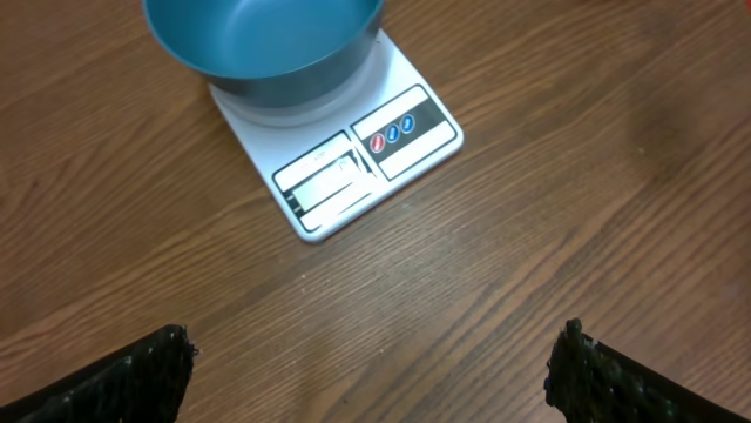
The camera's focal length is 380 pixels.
What left-right shift would put the TCP in line with the white scale at (337, 148)?
=> Seen from the wrist camera, the white scale at (337, 148) is offset from the fingertips by 3.0 cm to the left.
What's the along-axis gap between the gripper tips and the white scale at (337, 148)?
=> The approach depth from the fingertips to the white scale at (337, 148) is about 21.9 cm.
